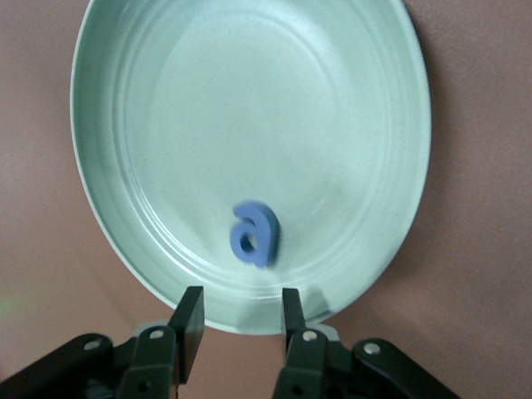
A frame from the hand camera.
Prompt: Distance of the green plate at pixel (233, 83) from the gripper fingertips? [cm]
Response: 11.5 cm

